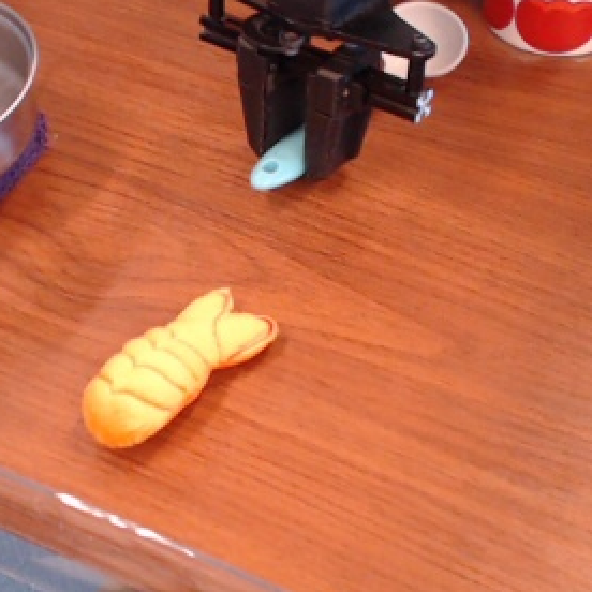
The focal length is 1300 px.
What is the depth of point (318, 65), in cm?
48.5
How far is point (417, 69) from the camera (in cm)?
46.1
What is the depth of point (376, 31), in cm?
46.2
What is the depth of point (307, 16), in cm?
46.8
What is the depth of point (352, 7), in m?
0.47
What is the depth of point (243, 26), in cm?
50.2
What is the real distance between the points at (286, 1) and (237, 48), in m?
0.04
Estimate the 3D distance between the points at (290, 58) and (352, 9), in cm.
3.2
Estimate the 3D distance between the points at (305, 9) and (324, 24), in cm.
0.9
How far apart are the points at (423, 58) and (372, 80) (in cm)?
2.3
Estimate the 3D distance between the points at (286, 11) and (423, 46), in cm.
5.4
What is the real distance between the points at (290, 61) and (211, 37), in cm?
3.8
